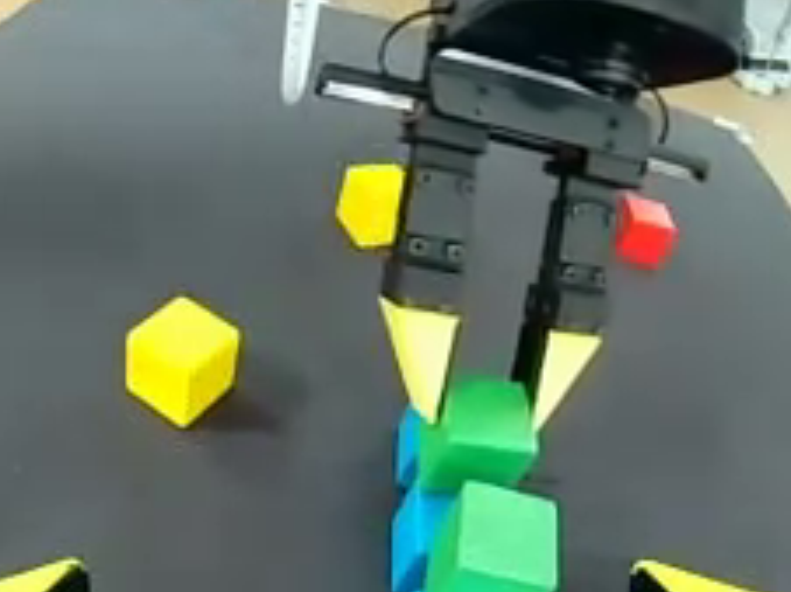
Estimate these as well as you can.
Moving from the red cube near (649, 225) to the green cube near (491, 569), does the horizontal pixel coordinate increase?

no

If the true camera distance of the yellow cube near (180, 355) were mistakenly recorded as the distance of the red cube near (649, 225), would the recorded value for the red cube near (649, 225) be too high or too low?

too low

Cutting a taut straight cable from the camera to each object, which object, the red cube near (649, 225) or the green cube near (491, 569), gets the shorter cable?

the green cube

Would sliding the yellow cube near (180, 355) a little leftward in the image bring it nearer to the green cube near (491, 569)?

no

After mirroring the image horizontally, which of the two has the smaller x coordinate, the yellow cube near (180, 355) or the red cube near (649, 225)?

the red cube

